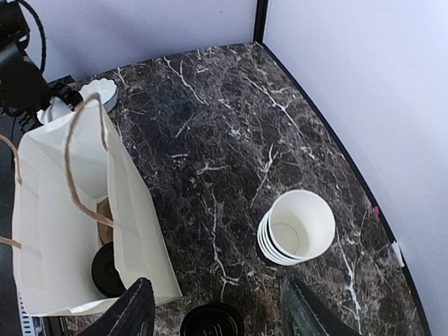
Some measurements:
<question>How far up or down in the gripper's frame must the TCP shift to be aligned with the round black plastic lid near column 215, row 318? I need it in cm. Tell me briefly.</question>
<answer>It's 25 cm down in the gripper's frame.</answer>
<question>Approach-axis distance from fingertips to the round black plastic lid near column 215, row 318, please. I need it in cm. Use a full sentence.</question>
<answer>For the fingertips to be even with the round black plastic lid near column 215, row 318, the arm must advance 12 cm.</answer>
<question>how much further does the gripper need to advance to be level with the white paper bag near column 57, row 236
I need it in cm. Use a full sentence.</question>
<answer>Depth-wise, along the approach, the white paper bag near column 57, row 236 lies in front of the fingers by 13 cm.</answer>
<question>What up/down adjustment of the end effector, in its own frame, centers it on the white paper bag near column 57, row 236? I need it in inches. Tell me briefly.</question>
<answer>Move 4 in down.</answer>
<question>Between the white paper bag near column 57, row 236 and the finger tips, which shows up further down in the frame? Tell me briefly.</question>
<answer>In the frame, the finger tips appear further down.</answer>
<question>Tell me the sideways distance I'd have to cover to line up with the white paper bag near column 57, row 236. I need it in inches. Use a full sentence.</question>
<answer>In the left-right direction, the white paper bag near column 57, row 236 is displaced from the claw by 8 in left.</answer>
